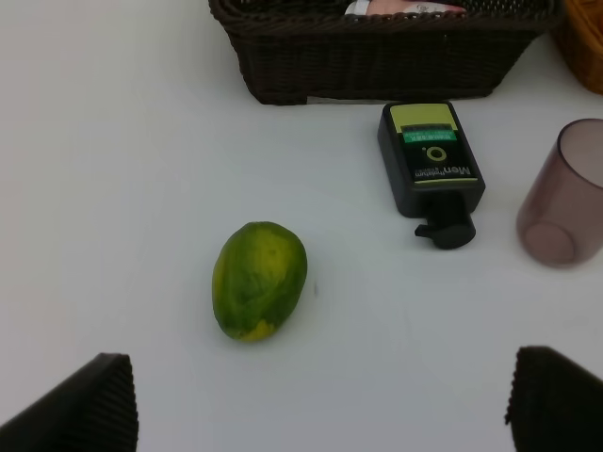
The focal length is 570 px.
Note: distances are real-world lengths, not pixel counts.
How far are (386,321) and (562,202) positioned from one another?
0.473 feet

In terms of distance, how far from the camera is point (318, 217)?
18.05 inches

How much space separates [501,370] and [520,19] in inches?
10.85

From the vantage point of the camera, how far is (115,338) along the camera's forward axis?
1.264ft

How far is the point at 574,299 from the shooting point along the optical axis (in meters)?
0.428

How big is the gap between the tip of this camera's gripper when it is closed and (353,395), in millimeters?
263

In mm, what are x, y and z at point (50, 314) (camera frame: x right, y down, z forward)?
(-174, 58, 392)

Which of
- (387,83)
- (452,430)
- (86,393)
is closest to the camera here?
(86,393)

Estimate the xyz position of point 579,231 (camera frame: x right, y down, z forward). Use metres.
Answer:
(0.189, 0.001, 0.400)

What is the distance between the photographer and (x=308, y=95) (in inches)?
20.78

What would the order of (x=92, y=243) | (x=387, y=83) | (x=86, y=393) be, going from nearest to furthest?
(x=86, y=393)
(x=92, y=243)
(x=387, y=83)

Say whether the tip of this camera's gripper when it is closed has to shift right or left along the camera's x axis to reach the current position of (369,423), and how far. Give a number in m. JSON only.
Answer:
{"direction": "right", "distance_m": 0.037}

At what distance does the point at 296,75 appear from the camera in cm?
50.0

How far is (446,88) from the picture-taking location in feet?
1.755

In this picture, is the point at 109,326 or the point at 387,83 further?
the point at 387,83

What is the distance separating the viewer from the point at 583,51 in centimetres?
55.9

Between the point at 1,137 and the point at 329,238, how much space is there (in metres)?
0.289

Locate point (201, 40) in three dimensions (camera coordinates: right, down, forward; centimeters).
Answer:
(-10.6, -19.0, 57.9)

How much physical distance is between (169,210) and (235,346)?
12.8 centimetres

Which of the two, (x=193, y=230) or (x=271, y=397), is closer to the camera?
(x=271, y=397)

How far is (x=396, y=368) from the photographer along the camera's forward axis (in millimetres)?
387

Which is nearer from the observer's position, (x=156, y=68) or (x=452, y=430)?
(x=452, y=430)

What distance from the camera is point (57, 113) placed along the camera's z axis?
0.505 metres

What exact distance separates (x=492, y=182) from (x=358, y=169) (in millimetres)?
115

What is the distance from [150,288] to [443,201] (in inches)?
8.94

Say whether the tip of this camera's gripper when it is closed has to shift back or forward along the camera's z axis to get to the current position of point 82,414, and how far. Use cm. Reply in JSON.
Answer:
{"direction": "back", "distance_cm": 2.6}

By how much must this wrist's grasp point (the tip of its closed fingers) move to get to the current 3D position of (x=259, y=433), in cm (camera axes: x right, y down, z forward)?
(-3.2, 9.6, 23.1)
